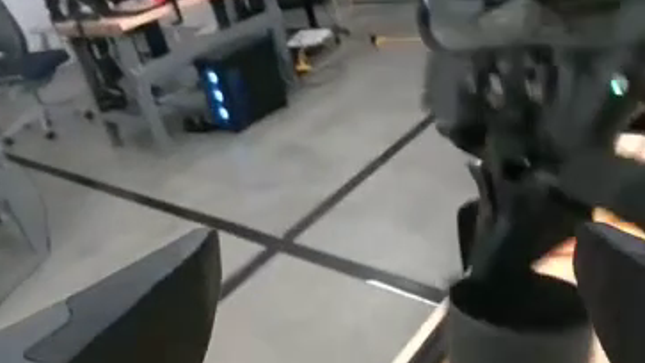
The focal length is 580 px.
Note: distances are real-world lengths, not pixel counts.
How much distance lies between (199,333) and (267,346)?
1.836 metres

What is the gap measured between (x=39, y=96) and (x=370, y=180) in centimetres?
300.4

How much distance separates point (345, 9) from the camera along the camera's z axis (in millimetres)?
5328

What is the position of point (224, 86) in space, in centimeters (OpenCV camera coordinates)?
(-56.0, -54.8, 330.4)

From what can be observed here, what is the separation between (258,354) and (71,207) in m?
1.717

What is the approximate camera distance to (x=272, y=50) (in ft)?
11.297

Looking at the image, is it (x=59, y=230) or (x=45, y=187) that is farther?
(x=45, y=187)

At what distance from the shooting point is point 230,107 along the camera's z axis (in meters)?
3.349

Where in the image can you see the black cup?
(523, 356)

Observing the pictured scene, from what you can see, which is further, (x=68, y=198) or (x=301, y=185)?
(x=68, y=198)

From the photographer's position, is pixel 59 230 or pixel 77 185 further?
pixel 77 185

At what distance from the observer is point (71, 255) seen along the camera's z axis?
2631mm

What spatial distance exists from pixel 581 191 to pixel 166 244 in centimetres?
243.6

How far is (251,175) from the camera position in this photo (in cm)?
290.4

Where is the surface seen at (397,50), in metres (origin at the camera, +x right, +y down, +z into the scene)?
(0.534, -0.934, 4.058)

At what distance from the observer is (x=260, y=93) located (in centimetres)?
343.7

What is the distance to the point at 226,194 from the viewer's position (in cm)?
279.4

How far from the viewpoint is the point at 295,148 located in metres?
3.059
